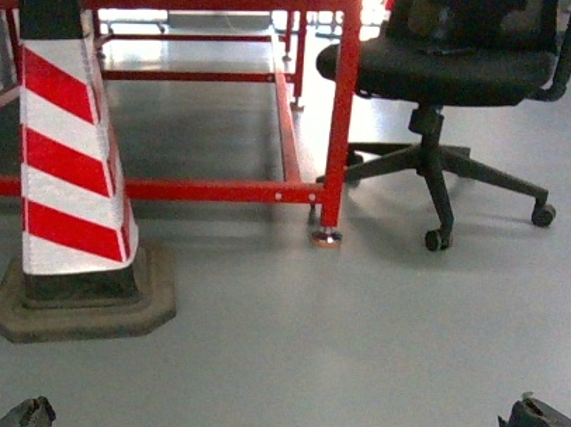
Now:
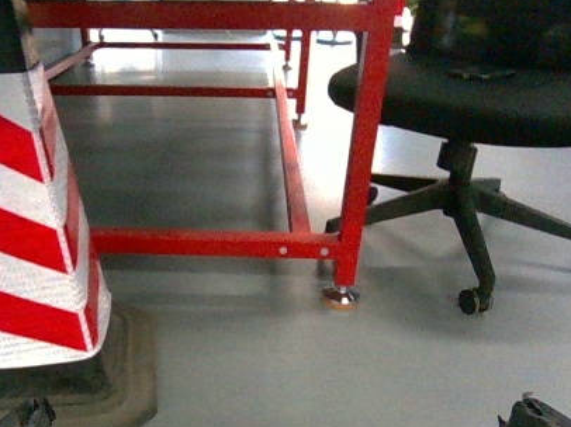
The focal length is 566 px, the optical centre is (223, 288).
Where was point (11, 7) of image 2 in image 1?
out of view
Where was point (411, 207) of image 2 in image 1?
[387, 167]
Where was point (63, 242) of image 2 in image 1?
[107, 172]
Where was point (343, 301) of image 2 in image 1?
[329, 240]
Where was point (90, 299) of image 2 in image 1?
[125, 222]
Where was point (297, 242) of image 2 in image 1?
[290, 189]
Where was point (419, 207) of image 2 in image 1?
[395, 167]
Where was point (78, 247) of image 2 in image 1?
[116, 180]
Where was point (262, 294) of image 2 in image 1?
[260, 236]
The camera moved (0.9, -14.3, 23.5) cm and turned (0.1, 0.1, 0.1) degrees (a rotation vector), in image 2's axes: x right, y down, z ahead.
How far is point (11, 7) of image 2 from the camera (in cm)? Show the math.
Match in image 1: out of view, so can't triangulate
Estimated depth ~ 67.3 cm
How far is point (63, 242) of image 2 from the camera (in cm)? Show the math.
Match in image 1: (107, 172)
Lens distortion: small
With the camera's turn undone = (107, 172) rotated by (-0.1, -0.1, -0.1) degrees = (106, 173)
Shift in y = 173 - 242 = -69 px
Pixels from centre = 173 - 288 = -115 px
Depth = (focal length * move down - pixels from centre * move ahead) / shift = (566 * (-14.3) - (-115) * 23.5) / (-69) = (-8093.8 - (-2702.5)) / (-69) = -5391.3 / (-69) = 78.1 cm
